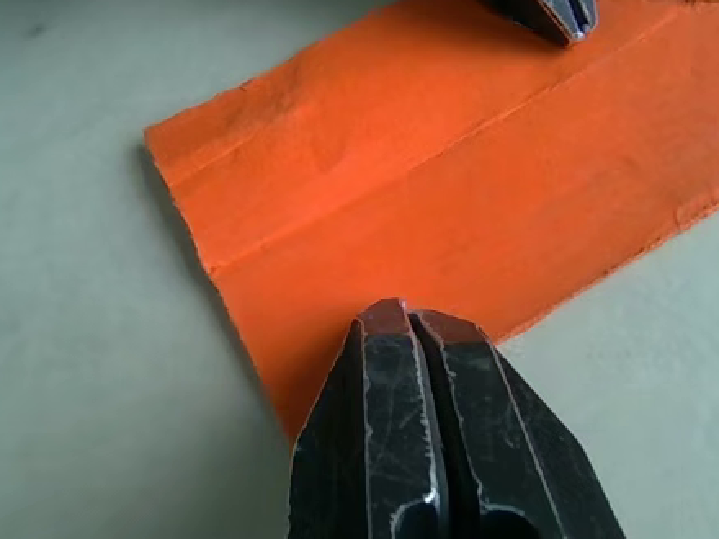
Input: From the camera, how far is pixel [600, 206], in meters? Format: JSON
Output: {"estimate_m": 0.112}
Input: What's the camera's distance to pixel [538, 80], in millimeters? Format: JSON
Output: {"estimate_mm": 124}
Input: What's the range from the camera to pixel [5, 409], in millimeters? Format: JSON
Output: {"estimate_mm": 107}
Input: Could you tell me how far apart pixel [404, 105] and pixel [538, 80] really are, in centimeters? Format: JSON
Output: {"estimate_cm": 2.7}
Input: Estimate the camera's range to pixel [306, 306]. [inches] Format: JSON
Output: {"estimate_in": 4.4}
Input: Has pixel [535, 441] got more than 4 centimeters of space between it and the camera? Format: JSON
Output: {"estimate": true}
